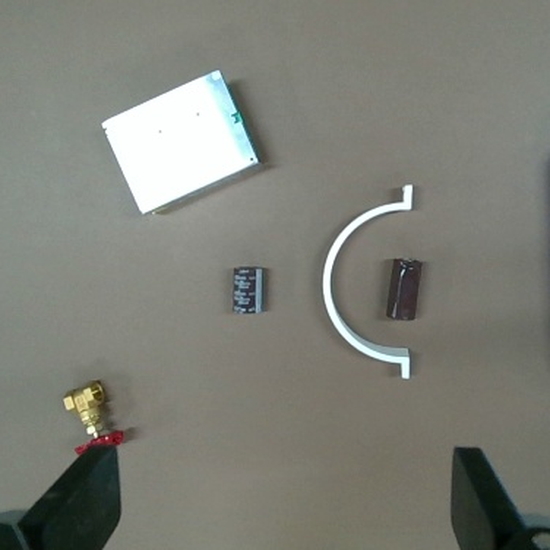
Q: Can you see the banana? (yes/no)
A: No
